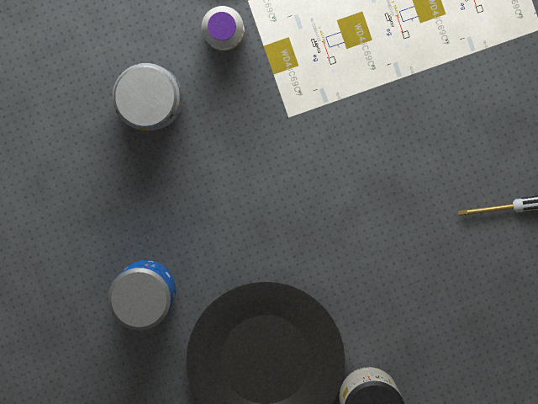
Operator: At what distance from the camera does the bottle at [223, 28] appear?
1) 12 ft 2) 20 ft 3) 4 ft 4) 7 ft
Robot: 4
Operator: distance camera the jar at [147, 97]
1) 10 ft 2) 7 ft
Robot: 2
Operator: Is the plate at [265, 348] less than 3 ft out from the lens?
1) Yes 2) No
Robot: 2
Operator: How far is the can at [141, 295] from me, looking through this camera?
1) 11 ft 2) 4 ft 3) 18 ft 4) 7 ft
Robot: 4
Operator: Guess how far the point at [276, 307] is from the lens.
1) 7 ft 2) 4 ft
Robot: 1
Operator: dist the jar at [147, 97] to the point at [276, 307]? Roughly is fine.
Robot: 1 ft
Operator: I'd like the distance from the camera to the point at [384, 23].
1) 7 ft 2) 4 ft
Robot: 1
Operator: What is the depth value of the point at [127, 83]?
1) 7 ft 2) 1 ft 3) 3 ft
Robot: 1
